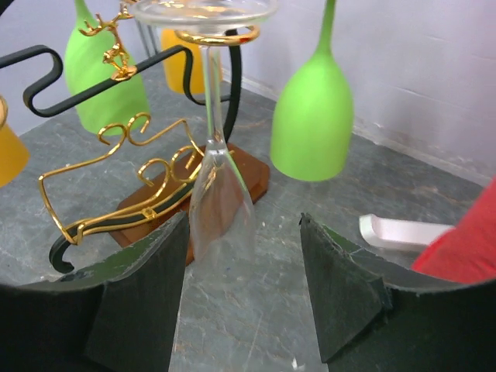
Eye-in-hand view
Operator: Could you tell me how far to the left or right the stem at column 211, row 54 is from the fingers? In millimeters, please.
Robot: Left by 17 mm.
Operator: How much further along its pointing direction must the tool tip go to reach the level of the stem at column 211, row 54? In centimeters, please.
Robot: 7.1 cm.
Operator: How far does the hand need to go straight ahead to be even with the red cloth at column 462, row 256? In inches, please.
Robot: 0.6 in.
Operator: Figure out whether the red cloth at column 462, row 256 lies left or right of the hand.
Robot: Right.
